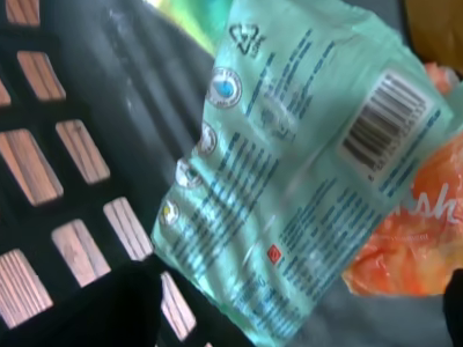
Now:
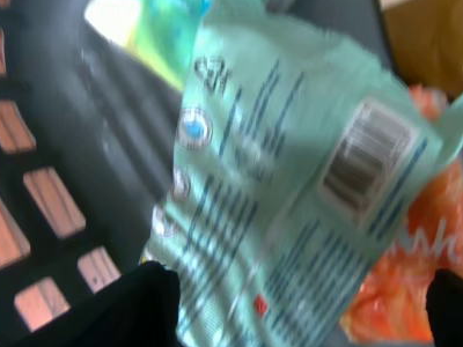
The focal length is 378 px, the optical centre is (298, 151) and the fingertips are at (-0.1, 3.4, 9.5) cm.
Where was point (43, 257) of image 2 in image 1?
[74, 200]
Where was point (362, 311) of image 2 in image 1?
[363, 267]
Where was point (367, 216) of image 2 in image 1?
[381, 175]
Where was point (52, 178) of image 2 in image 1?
[81, 130]
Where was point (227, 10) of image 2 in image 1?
out of view
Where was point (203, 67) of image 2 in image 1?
[238, 31]
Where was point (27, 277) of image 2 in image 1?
[61, 216]
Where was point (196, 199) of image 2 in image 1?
[221, 154]
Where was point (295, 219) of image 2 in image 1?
[314, 176]
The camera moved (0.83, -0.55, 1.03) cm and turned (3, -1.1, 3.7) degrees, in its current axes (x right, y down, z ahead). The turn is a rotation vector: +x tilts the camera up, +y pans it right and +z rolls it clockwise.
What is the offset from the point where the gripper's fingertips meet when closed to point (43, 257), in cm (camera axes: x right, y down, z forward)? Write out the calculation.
In image 1: (74, 200)
Lens distortion: small
Corrected for the turn = (74, 200) rotated by (-3, 1.1, -3.7) degrees = (86, 234)
Disparity in x = 86 - 43 = 43 px
Pixels from centre = 86 - 298 = -212 px
Depth = (focal length · move right - pixels from centre · move ahead) / disparity = (378 · 0.83 - (-212) · 1.03) / 43 = (313.74 - (-218.36)) / 43 = 532.1 / 43 = 12.4 cm
Right of the camera = (x - centre x) · depth / focal length = (43 - 298) · 12.4 / 378 = -8.4 cm
Down from the camera = (y - centre y) · depth / focal length = (257 - 151) · 12.4 / 378 = 3.5 cm
Offset = (right, down, depth) - fingertips = (-8.4, 3.5, 12.4) - (-0.1, 3.4, 9.5) = (-8.3, 0.1, 2.9) cm
Would the fingertips close on that exact spot? no
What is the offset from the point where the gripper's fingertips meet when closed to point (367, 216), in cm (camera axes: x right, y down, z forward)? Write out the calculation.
In image 1: (381, 175)
Lens distortion: small
Corrected for the turn = (381, 175) rotated by (-3, 1.1, -3.7) degrees = (391, 189)
Disparity in y = 189 - 216 = -27 px
Pixels from centre = 189 - 151 = 38 px
Depth = (focal length · move down - pixels from centre · move ahead) / disparity = (378 · (-0.55) - 38 · 1.03) / (-27) = (-207.9 - 39.14) / (-27) = -247.04 / (-27) = 9.1 cm
Right of the camera = (x - centre x) · depth / focal length = (367 - 298) · 9.1 / 378 = 1.7 cm
Down from the camera = (y - centre y) · depth / focal length = (216 - 151) · 9.1 / 378 = 1.6 cm
Offset = (right, down, depth) - fingertips = (1.7, 1.6, 9.1) - (-0.1, 3.4, 9.5) = (1.8, -1.8, -0.4) cm
Would the fingertips close on that exact spot? maybe
